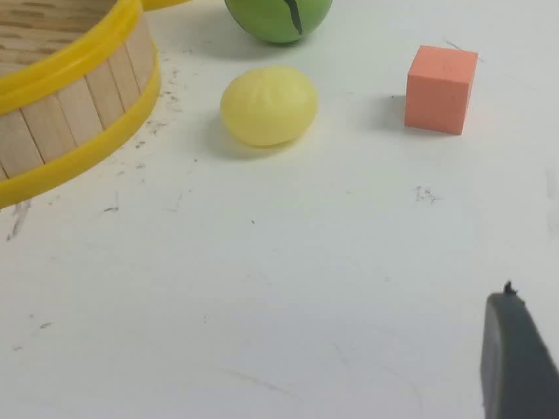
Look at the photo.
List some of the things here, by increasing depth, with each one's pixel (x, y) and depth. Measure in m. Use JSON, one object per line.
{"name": "yellow lemon", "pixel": [273, 105], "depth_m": 0.318}
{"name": "orange cube block", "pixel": [440, 80], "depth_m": 0.322}

